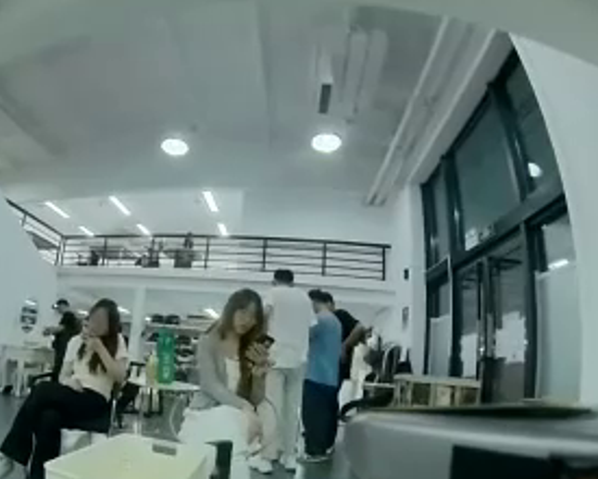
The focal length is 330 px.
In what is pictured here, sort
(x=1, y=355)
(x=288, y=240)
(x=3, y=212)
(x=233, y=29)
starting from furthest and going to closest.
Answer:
1. (x=288, y=240)
2. (x=233, y=29)
3. (x=3, y=212)
4. (x=1, y=355)

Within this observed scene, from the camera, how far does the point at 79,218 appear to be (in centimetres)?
648.6

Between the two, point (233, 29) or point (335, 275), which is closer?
point (233, 29)

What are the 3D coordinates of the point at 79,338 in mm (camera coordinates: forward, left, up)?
(1576, 1276, -537)

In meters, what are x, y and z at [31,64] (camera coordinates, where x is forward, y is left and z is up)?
(4.132, 3.943, 3.147)

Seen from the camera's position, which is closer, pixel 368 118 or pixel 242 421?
pixel 242 421

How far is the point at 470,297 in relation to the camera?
14.187 feet

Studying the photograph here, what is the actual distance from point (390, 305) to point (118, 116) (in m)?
6.120

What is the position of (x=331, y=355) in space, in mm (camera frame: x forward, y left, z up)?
(2804, -314, -995)

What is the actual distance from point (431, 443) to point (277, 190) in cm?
708.1

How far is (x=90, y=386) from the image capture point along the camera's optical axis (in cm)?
145.3

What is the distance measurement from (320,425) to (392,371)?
104.58 inches

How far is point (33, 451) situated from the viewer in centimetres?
96.4

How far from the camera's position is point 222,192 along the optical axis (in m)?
7.142

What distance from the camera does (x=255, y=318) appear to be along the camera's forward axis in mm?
1614

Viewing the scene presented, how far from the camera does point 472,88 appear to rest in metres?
4.195

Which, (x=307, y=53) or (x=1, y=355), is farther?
(x=307, y=53)

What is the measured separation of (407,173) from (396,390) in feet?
14.335

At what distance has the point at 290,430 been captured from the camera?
2413mm

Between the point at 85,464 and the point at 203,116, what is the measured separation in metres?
6.215

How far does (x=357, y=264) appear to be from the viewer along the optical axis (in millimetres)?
6611

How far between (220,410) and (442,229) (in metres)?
5.163

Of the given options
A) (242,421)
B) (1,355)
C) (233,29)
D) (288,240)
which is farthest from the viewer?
(288,240)
